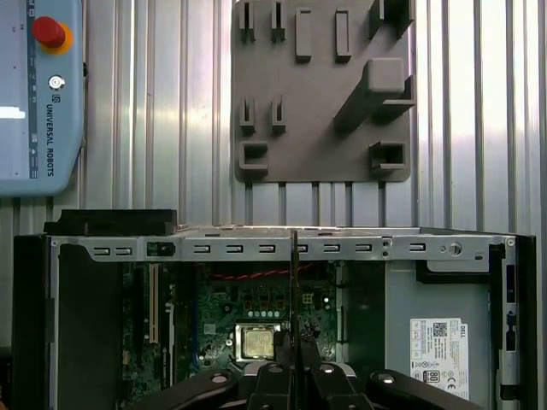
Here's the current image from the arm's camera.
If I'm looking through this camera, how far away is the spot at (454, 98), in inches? 16.0 inches
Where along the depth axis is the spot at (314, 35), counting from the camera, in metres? 0.397 metres
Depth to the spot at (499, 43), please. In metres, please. 0.409 metres
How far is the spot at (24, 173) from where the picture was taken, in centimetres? 36.8 centimetres
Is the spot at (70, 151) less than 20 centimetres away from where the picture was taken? No
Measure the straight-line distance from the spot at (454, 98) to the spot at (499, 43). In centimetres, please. 8.9 centimetres
